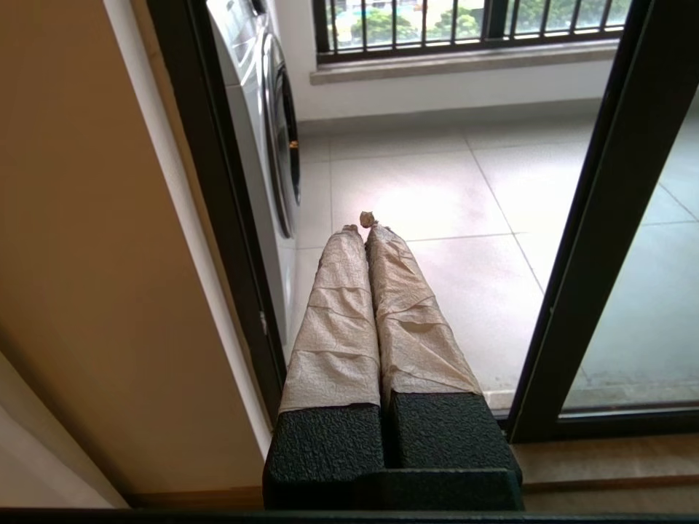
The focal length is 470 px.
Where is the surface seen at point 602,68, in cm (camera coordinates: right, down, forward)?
(107.9, -82.8, 206.9)

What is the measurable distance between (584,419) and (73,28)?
1.116 m

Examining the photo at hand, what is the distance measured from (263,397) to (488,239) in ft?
3.015

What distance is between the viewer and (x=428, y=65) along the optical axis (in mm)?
2019

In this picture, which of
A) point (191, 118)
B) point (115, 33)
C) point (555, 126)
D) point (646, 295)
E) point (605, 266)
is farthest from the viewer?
point (555, 126)

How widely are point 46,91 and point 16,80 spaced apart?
2.6cm

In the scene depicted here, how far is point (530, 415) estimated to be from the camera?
101.7 centimetres

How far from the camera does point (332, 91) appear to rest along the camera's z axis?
2.076m

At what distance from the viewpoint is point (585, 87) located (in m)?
2.108

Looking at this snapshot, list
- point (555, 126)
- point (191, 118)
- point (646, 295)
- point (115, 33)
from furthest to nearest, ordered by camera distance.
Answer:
point (555, 126) > point (646, 295) > point (191, 118) > point (115, 33)

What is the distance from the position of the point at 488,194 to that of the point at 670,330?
699mm

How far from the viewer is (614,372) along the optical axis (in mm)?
1152

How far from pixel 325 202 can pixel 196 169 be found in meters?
1.160

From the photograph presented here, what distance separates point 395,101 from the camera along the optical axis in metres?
2.116

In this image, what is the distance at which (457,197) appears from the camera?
169.4 cm

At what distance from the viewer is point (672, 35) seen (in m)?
0.511

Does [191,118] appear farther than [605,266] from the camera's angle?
No

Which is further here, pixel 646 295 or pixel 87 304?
pixel 646 295

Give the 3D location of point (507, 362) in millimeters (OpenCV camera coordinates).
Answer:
(393, 252, 1192)

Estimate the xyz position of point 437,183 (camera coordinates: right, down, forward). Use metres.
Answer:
(0.321, -0.292, 1.761)

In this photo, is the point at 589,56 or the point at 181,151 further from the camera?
the point at 589,56

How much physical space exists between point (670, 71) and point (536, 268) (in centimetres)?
93.4

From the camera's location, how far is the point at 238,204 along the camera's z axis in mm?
628
